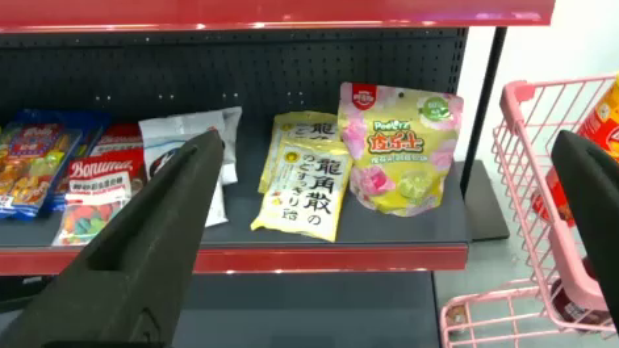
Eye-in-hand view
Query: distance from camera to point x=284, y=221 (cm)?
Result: Roughly 66.5 centimetres
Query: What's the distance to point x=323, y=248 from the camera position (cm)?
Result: Roughly 65.4 centimetres
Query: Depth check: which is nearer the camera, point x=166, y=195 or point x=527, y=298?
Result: Point x=166, y=195
